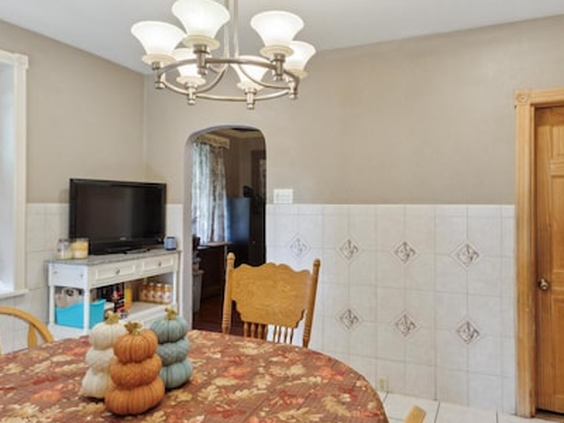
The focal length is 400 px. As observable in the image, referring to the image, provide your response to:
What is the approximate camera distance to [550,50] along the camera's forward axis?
236 cm

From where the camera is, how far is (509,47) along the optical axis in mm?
2458

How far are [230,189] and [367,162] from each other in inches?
160

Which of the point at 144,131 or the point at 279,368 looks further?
the point at 144,131

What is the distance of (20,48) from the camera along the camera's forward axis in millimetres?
2856

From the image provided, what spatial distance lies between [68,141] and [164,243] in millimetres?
1076

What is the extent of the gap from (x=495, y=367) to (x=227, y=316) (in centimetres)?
176

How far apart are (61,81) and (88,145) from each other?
0.49 m

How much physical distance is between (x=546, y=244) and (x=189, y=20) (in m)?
2.43

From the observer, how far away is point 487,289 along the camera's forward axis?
98.0 inches

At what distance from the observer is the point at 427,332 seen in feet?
8.68

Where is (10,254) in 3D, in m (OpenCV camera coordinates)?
(-1.79, 0.29, 2.83)

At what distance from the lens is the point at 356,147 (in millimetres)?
2898

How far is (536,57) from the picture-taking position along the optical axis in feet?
7.86

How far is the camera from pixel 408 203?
2.73 m

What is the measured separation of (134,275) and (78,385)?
1.91 meters

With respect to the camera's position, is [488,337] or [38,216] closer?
[488,337]

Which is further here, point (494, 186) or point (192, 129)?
point (192, 129)

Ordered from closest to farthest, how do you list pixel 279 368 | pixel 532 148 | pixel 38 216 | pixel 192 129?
pixel 279 368
pixel 532 148
pixel 38 216
pixel 192 129

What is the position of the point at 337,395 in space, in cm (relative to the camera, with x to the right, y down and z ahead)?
(17, 56, 120)

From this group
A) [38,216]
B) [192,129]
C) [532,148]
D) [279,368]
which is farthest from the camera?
[192,129]

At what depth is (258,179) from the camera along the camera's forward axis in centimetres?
676

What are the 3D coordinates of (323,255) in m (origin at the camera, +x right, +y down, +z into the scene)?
(0.32, 0.33, 2.98)
